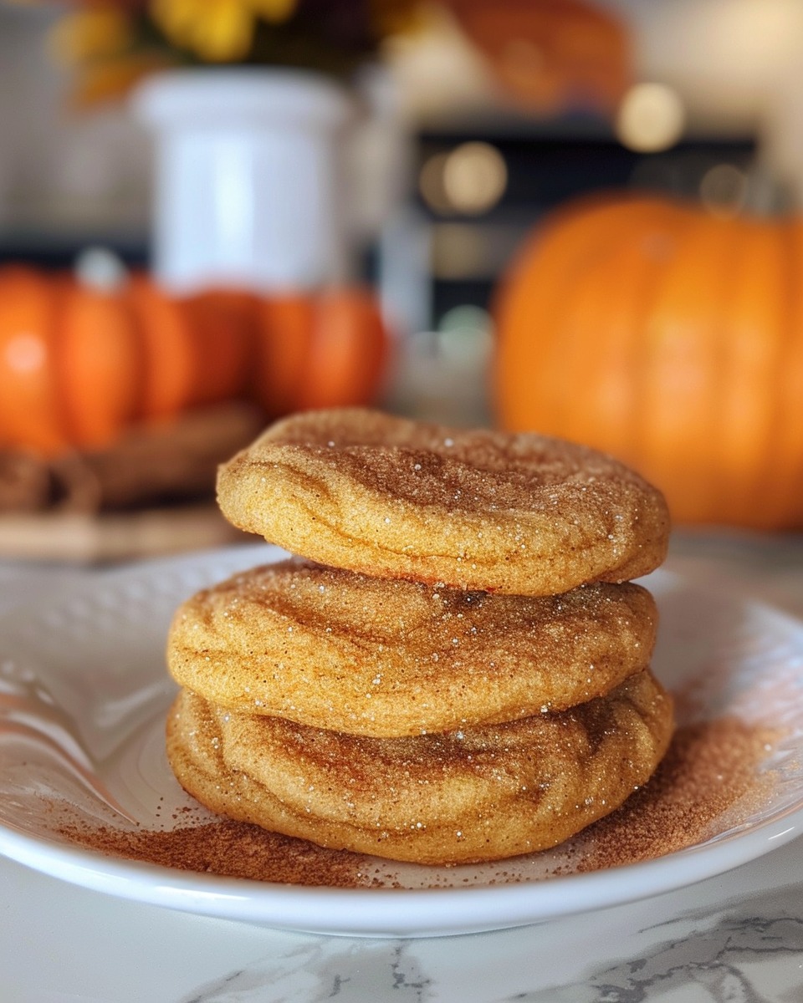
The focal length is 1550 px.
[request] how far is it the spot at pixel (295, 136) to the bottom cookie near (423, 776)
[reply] About 44.1cm
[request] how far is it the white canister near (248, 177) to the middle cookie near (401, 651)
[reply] About 43.2cm
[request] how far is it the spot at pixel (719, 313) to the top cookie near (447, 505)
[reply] About 27.8cm
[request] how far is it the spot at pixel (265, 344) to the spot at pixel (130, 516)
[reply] About 14.4cm
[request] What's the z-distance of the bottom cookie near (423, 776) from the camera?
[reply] About 24.6cm
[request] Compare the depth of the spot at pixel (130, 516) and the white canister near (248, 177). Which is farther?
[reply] The white canister near (248, 177)
